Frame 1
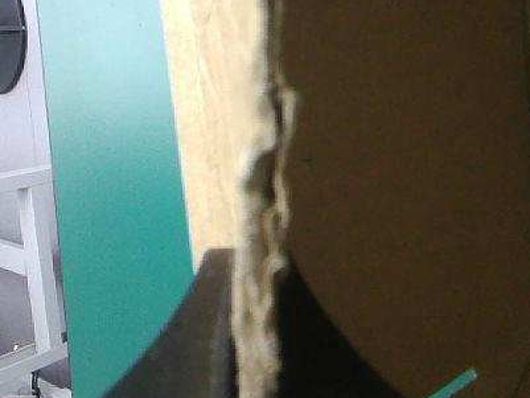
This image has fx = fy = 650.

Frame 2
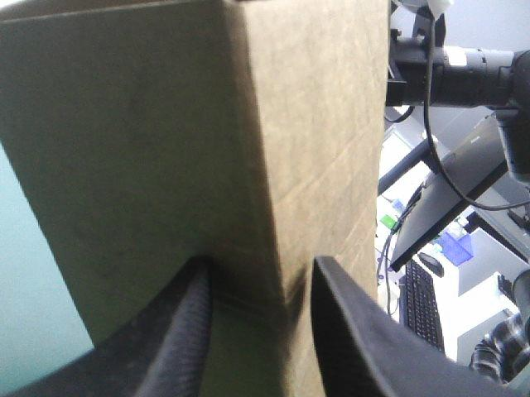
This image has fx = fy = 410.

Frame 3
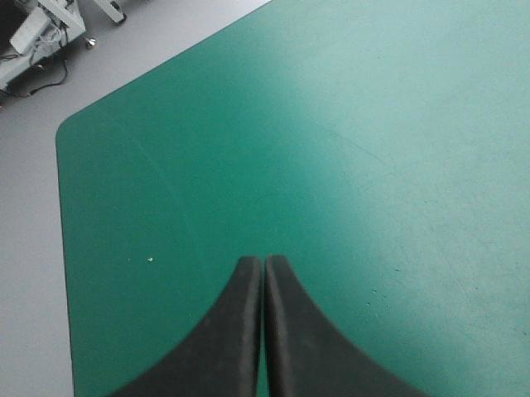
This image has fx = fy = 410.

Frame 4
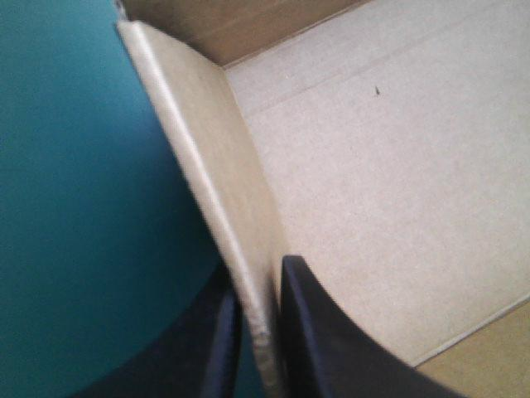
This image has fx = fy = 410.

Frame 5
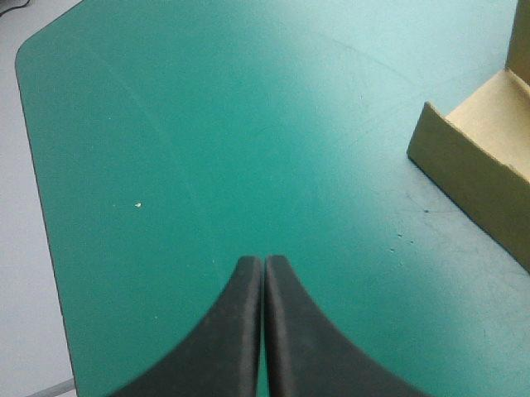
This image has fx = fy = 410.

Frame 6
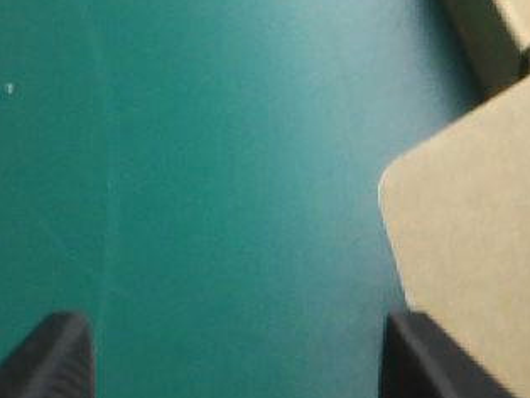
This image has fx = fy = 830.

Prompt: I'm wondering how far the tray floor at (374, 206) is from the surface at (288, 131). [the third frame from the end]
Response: I'd say 5.3 cm.

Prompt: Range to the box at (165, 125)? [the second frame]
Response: 9.8 cm or so.

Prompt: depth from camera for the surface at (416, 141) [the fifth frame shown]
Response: I'd say 32.4 cm.

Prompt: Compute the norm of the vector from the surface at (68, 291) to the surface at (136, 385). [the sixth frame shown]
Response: ~7.1 cm

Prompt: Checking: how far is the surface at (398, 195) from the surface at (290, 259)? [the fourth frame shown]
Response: 9.7 cm or so.

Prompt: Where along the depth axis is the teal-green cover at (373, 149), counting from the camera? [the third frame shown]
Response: Looks like 45.5 cm.

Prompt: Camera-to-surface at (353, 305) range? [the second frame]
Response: Roughly 8.8 cm.

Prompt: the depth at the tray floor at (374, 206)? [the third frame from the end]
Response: 18.9 cm.

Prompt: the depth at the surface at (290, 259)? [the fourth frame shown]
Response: About 11.3 cm.

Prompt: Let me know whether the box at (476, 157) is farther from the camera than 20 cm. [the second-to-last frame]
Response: yes

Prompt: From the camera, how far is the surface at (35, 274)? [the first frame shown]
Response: Roughly 233.8 cm.

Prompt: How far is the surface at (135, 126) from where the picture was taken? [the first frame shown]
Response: About 47.8 cm.

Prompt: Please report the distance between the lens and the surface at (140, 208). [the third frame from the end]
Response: It's roughly 18.7 cm from the lens.

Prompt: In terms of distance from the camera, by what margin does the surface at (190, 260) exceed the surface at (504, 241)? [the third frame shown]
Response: That's about 11.1 cm.

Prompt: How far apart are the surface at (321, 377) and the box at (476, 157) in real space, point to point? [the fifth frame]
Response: It's about 23.8 cm.

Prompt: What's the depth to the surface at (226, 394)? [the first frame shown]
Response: Its depth is about 7.7 cm.

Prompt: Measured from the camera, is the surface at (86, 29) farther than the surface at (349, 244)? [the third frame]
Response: yes

